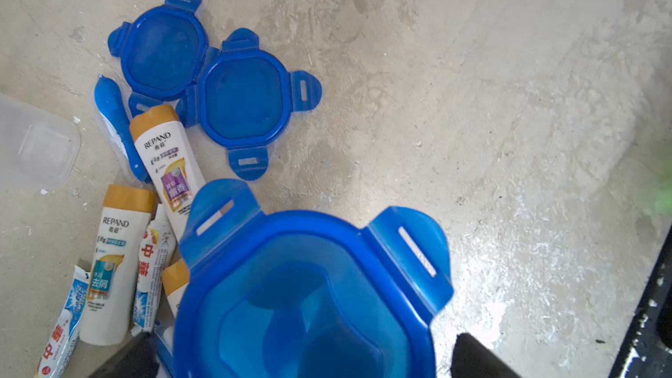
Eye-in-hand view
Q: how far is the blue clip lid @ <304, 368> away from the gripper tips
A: 0.7 centimeters
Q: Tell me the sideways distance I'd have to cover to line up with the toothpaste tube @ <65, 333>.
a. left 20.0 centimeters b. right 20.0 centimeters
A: a. left 20.0 centimeters
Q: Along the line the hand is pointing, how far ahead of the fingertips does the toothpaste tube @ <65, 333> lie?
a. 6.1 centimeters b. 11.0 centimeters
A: b. 11.0 centimeters
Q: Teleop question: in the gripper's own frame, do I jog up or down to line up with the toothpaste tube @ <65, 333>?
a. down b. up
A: a. down
